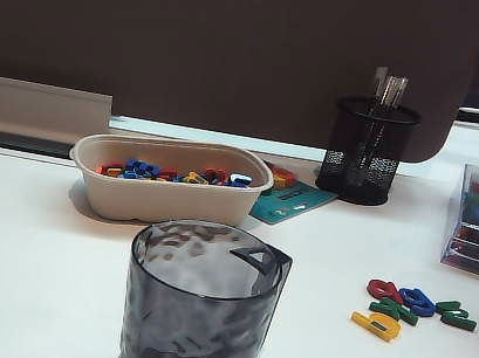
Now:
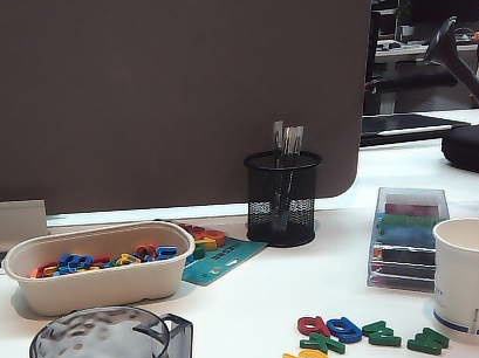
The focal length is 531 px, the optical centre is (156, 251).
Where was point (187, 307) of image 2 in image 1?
hidden
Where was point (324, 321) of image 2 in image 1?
[397, 288]
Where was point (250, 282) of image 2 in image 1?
[318, 231]
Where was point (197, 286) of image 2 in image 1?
[262, 222]
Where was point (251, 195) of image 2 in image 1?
[332, 142]
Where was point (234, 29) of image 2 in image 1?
out of view
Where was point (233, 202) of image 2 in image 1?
[306, 145]
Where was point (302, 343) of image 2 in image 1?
[373, 305]
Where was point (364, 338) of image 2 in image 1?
[436, 315]
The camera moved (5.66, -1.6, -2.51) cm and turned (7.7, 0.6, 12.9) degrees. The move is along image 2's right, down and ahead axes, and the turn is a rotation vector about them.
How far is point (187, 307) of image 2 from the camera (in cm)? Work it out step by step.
Match in image 1: hidden, so can't triangulate
Depth ~ 51.2 cm
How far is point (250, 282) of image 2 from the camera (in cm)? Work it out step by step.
Match in image 1: (318, 231)
Lens distortion: small
With the camera's turn undone = (318, 231) rotated by (-7.7, -0.6, -12.9) degrees = (311, 267)
Parallax in x = 311 - 250 = 61 px
Pixels from centre = 311 - 156 = 155 px
Depth = (focal length * move right - pixels from centre * move ahead) / parallax = (531 * 5.66 - 155 * (-2.51)) / 61 = (3005.46 - (-389.05)) / 61 = 3394.51 / 61 = 55.6 cm
